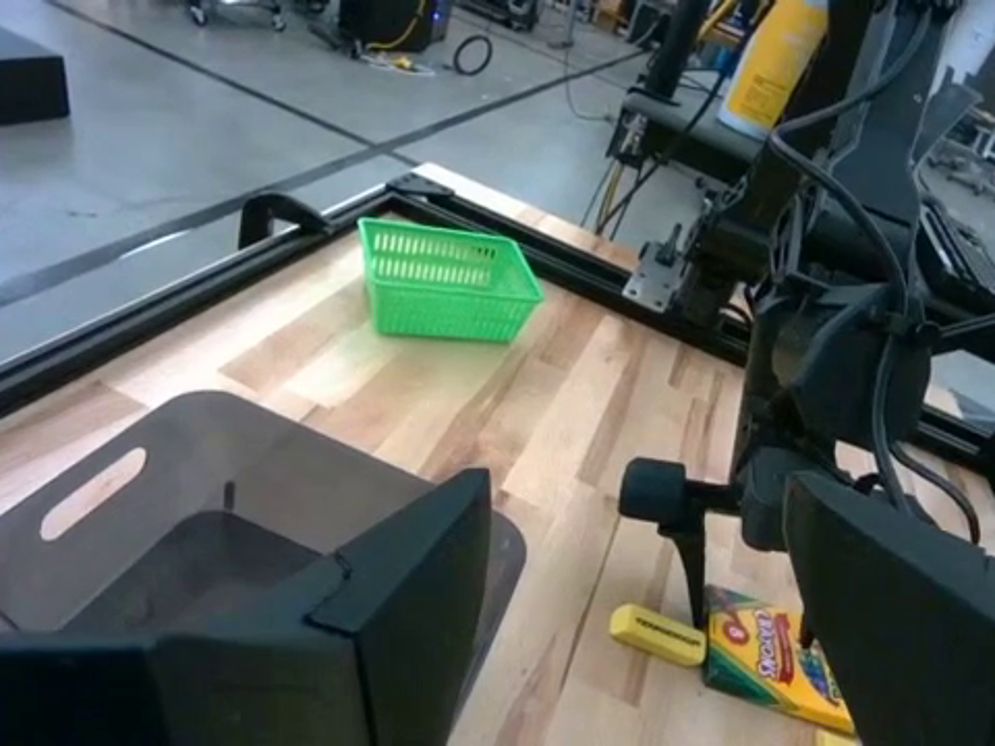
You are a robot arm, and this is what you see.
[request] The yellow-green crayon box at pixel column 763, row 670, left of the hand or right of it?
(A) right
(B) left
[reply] (A) right
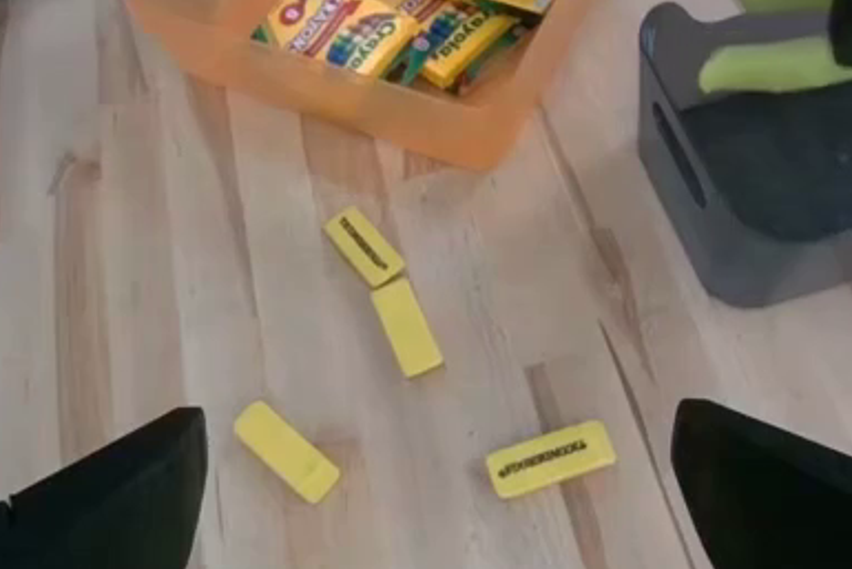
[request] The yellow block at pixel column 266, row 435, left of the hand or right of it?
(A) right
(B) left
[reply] (B) left
